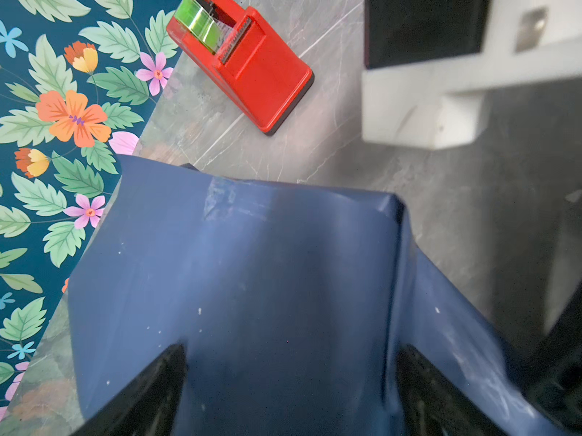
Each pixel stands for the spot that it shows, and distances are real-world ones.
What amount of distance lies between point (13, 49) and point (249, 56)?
361 mm

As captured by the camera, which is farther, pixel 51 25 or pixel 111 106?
pixel 111 106

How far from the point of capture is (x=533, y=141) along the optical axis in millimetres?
114

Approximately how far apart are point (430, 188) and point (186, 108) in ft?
1.043

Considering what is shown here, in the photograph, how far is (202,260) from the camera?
10.3 centimetres

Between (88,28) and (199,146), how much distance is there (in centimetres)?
25.5

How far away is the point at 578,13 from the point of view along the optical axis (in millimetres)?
43

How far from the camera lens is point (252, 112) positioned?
197 millimetres

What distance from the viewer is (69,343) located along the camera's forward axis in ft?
1.112

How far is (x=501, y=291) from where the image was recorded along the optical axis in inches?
4.15

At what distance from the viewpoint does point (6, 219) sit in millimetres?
360

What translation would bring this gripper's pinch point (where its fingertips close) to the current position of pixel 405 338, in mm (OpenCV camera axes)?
(47, -6, 5)

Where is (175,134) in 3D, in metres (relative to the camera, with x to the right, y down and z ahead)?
(-0.152, -0.103, 0.326)

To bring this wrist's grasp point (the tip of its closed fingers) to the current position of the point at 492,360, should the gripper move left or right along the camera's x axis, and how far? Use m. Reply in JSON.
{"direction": "right", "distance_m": 0.081}

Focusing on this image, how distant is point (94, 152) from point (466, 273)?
505 millimetres

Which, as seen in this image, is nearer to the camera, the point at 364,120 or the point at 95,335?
the point at 364,120

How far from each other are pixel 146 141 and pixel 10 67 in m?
0.165

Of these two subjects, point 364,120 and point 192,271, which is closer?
point 364,120

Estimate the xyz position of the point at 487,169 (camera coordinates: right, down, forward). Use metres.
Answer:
(0.098, -0.023, 0.121)

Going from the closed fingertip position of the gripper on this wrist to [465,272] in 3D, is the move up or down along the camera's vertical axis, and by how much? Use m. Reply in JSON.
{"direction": "up", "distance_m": 0.028}

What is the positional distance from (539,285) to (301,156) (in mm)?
151

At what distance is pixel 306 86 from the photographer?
20.4 centimetres

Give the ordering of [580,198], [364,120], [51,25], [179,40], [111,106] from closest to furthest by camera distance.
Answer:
[364,120] < [580,198] < [179,40] < [51,25] < [111,106]

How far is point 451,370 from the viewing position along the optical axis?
0.099m

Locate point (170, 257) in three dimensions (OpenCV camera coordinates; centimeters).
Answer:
(-5.8, 1.8, 11.8)

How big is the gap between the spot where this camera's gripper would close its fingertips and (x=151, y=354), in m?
0.061

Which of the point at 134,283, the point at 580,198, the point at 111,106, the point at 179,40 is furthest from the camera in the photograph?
the point at 111,106
